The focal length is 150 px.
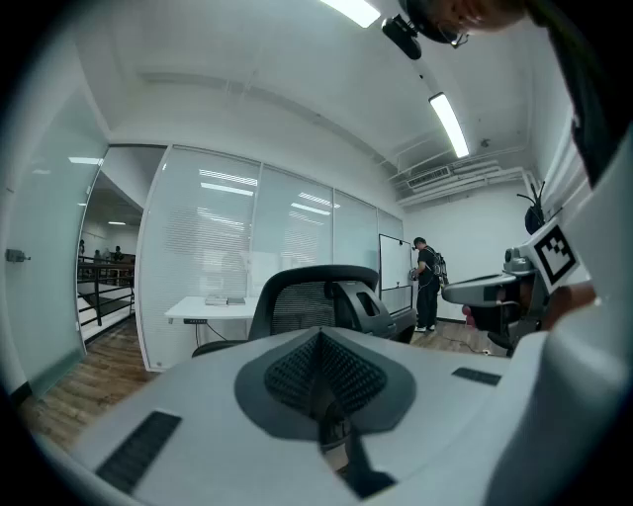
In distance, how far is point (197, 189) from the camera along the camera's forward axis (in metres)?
1.090

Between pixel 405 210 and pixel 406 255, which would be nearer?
pixel 406 255

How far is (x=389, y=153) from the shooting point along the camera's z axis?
2.159m

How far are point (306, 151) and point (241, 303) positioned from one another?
6.126ft

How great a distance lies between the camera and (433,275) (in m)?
2.077

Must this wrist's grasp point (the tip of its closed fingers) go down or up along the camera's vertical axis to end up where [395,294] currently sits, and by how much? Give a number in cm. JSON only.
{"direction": "down", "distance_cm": 61.0}

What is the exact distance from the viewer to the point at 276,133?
1.489 m

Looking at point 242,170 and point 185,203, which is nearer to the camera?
point 185,203

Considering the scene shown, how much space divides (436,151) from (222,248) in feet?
11.125

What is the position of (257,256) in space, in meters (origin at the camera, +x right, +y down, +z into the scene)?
(-0.572, 0.039, 1.381)

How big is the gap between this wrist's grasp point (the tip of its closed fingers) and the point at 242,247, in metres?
1.391

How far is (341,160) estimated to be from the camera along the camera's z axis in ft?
6.622

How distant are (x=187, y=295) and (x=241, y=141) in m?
1.609

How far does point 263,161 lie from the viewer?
4.631 ft

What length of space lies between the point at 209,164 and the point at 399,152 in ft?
8.991

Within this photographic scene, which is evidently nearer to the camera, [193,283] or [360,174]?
[193,283]

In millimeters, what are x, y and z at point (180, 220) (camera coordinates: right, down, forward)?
(-1182, -274, 1013)

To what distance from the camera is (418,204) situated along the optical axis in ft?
9.125

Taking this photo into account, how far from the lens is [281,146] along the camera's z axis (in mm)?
1526

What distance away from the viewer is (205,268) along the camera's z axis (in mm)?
1119

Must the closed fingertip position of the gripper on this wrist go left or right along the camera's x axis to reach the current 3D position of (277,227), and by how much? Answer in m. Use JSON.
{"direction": "left", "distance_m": 0.417}

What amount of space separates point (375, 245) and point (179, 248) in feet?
8.135

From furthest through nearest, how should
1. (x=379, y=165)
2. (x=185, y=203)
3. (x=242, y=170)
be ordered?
(x=379, y=165) → (x=242, y=170) → (x=185, y=203)

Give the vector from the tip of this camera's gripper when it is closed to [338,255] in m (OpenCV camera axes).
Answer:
(0.271, -0.014, 1.790)

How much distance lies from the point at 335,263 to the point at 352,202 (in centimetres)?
94.2

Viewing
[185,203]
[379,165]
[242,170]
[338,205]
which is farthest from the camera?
[379,165]

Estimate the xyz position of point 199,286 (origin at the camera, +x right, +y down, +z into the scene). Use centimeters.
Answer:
(-102.0, 29.3, 108.3)
